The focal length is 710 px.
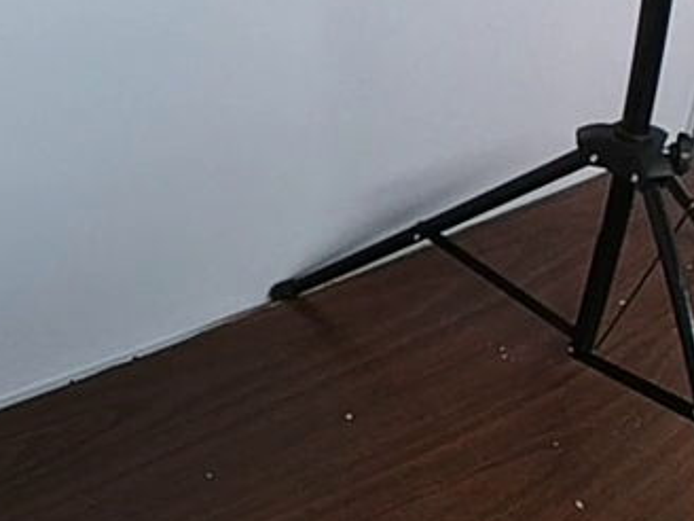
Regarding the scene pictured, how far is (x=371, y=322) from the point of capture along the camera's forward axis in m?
0.595

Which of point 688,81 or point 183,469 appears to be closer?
point 183,469

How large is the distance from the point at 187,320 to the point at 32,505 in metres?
0.206

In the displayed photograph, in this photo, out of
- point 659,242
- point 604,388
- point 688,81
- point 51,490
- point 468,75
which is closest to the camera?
point 659,242

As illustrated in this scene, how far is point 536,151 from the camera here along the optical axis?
716mm

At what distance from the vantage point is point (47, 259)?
0.482 metres

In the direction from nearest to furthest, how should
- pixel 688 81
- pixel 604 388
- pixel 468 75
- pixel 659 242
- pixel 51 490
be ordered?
pixel 659 242 → pixel 51 490 → pixel 604 388 → pixel 468 75 → pixel 688 81

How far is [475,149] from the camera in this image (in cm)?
66.3

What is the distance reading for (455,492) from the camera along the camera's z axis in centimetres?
46.5

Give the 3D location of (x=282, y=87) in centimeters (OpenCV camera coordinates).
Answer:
(-4.7, -12.8, 51.4)

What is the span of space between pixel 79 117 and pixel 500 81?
37.8 cm

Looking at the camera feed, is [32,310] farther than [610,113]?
No

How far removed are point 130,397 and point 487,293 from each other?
12.51 inches

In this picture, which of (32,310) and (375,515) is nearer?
(375,515)

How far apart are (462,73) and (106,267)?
340 millimetres

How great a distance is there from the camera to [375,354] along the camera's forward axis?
1.857ft

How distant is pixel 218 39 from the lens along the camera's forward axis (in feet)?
1.522

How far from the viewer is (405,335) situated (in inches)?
22.93

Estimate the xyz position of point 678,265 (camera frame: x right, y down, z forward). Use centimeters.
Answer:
(20.4, 0.4, 40.7)

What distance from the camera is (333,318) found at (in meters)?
0.597

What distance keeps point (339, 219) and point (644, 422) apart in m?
0.306

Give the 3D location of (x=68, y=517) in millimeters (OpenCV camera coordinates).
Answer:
(-186, 176, 435)

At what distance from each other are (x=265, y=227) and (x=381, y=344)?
13.4 centimetres
